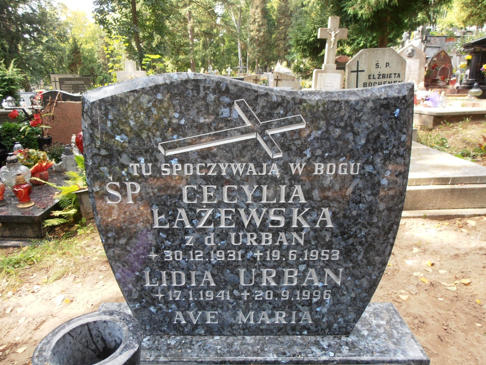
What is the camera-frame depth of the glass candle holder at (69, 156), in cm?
289.7
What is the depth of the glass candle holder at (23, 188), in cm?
206.7
